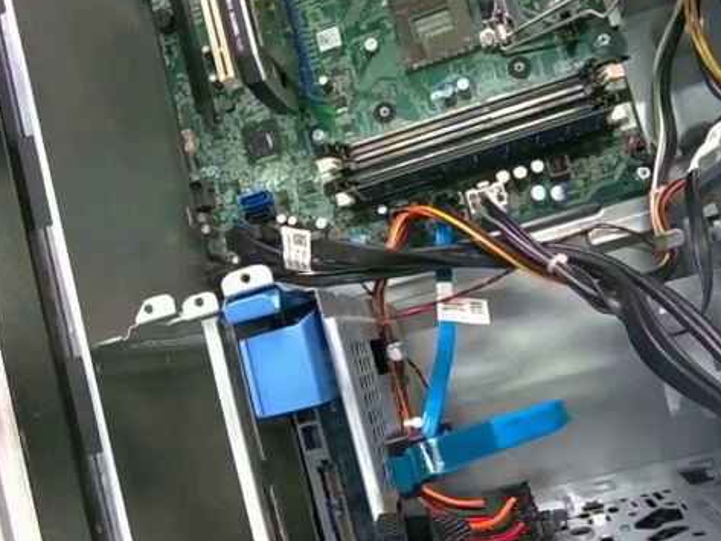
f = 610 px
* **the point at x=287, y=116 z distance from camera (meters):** 0.353
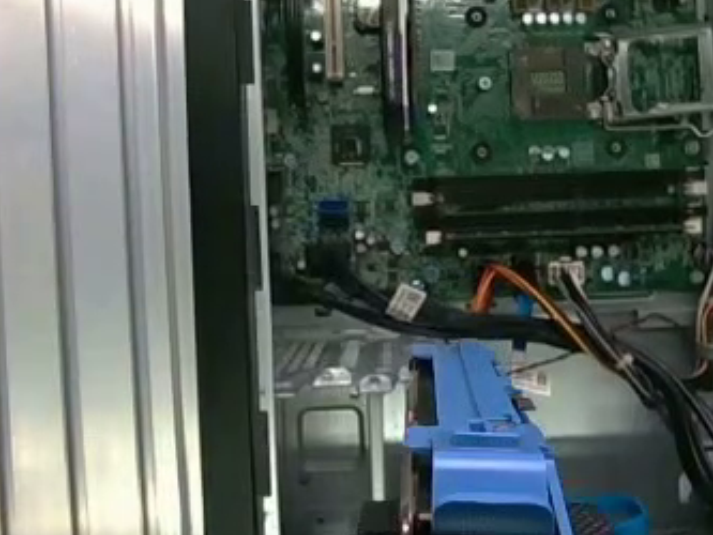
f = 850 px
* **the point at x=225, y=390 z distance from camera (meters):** 0.315
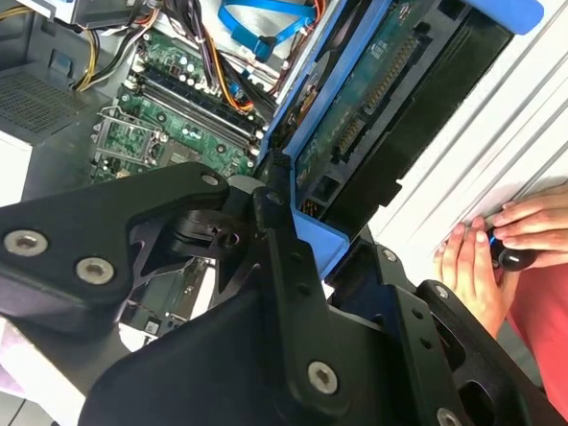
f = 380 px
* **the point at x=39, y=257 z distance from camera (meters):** 0.066
